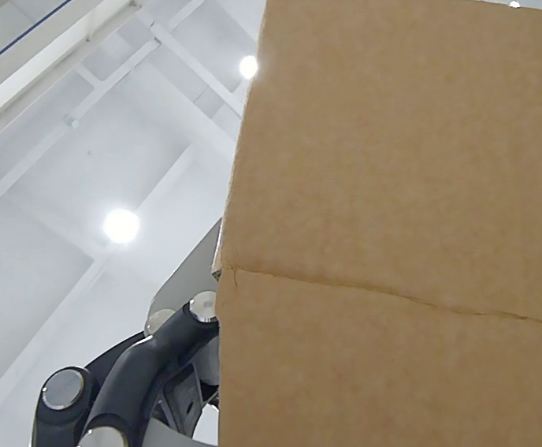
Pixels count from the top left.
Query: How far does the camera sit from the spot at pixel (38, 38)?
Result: It's 9.6 feet away.
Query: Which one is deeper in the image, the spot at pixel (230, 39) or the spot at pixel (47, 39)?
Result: The spot at pixel (230, 39) is further away.
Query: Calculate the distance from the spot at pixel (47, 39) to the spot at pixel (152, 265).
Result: 7.0 feet or so.
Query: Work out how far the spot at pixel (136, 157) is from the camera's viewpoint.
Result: Roughly 12.0 feet.
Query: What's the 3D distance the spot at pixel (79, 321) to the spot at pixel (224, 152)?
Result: About 6.8 feet apart.
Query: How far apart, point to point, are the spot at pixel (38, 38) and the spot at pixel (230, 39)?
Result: Looks like 6.1 feet.
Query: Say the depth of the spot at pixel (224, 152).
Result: Roughly 12.8 feet from the viewpoint.
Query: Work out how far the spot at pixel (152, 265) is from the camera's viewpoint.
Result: Its depth is about 12.0 feet.
